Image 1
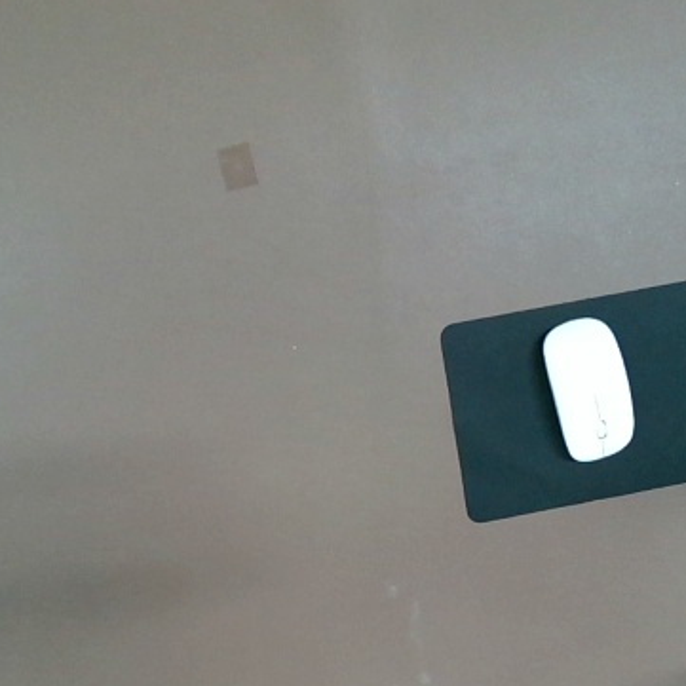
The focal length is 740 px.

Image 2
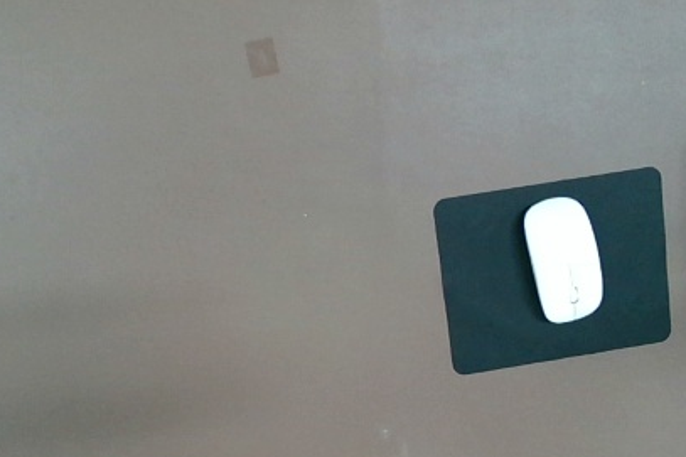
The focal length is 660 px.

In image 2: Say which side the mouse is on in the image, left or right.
Right.
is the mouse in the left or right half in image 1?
Right.
